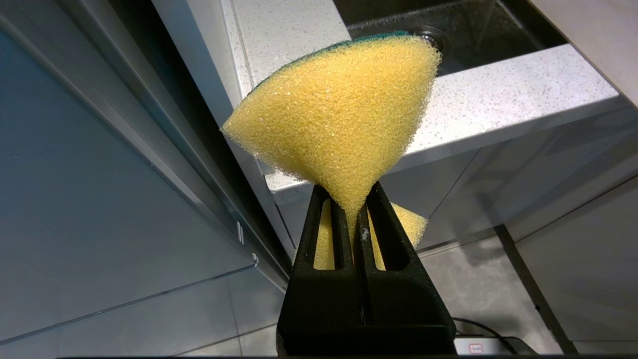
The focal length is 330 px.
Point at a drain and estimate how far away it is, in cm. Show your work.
Pixel: (441, 40)
Opposite edges: (417, 26), (449, 47)
Size in the image = sqrt((449 - 417)^2 + (47 - 26)^2) = 38 px
Actual size ≈ 9.5 cm
Distance from the camera = focal length * actual size / size in the image = 330 * 9.5 / 38 = 82.5 cm
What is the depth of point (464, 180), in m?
0.55
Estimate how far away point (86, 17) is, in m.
0.14
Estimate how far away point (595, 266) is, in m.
0.77
